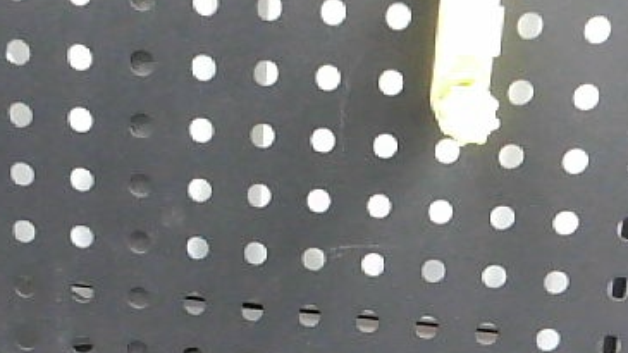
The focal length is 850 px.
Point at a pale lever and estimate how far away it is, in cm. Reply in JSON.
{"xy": [470, 24], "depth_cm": 19.5}
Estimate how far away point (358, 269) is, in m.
0.230
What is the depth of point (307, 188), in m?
0.225
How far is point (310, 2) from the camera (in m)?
0.213
